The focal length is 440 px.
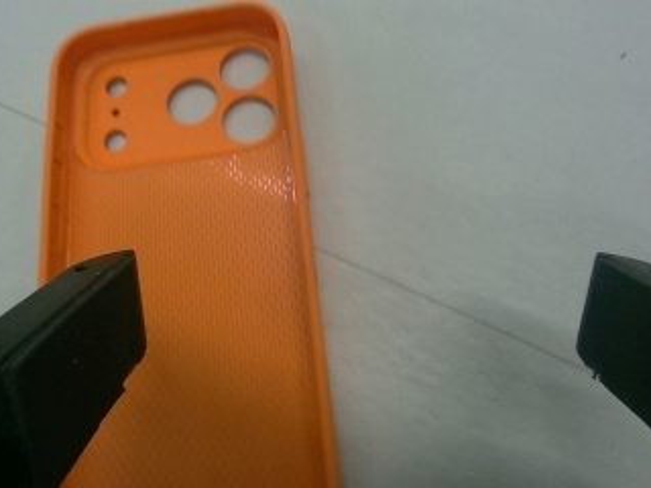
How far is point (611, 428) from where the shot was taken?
0.11 metres

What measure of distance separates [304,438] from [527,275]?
0.07 meters

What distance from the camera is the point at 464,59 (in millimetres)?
141

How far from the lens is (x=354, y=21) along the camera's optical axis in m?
0.15

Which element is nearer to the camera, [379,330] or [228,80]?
[379,330]

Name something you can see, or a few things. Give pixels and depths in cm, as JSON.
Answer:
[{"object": "case", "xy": [214, 275], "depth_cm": 12.7}]

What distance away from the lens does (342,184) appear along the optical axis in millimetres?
132

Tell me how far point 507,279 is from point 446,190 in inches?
1.20

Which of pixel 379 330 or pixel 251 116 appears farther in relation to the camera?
pixel 251 116

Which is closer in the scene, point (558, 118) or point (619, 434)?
point (619, 434)

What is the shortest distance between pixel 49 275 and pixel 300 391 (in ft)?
0.25

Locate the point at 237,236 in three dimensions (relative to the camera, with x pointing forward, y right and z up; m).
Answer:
(0.129, -0.026, 0.002)

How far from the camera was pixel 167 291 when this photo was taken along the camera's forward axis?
126 millimetres

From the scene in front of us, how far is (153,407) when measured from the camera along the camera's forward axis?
117mm

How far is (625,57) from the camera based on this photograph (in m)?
0.14

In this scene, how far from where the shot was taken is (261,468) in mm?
112

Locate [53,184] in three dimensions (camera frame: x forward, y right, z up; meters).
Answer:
(0.134, -0.084, 0.019)

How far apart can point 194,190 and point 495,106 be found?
0.10m
